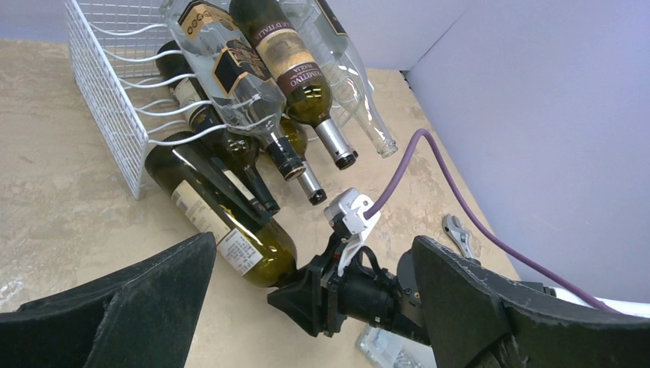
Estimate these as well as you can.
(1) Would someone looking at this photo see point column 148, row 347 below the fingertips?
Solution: yes
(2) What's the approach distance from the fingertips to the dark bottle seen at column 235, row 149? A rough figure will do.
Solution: 26 centimetres
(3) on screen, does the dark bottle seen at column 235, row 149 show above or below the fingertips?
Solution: above
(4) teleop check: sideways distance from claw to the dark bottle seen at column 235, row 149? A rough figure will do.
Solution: left by 12 centimetres
